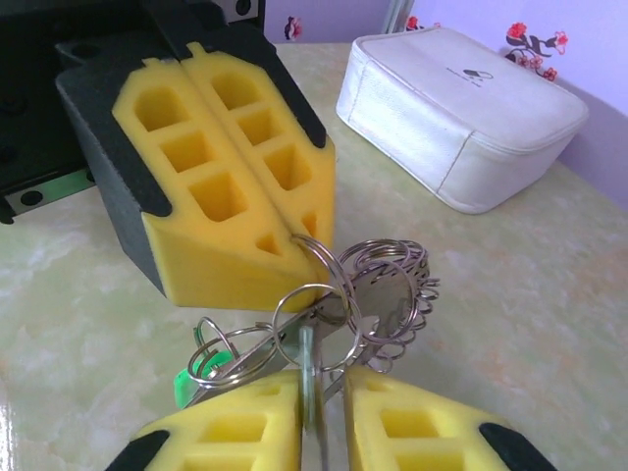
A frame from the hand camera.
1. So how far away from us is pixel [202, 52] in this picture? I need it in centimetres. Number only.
9.2
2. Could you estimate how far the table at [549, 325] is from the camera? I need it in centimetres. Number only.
35.1
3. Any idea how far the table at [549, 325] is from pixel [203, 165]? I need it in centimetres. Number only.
37.3
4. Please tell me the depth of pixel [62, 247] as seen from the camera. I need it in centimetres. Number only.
30.2
